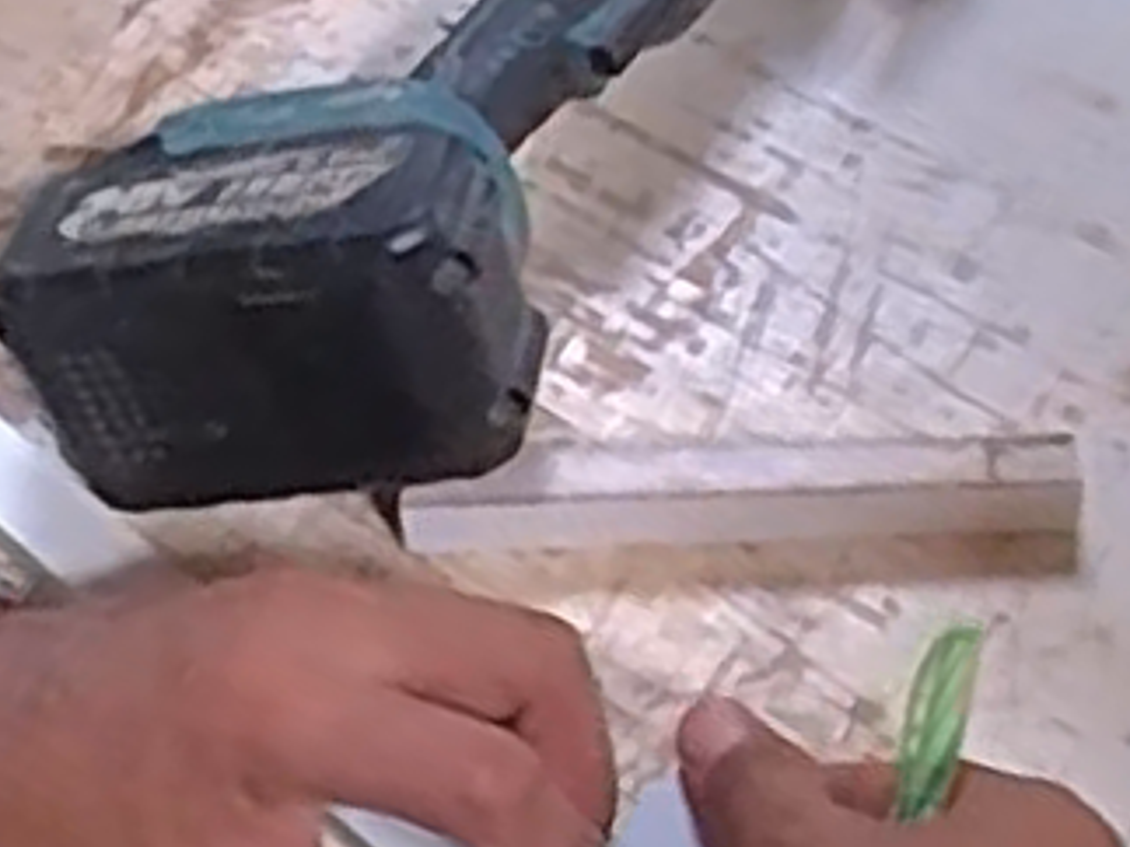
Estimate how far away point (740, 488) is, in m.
0.488
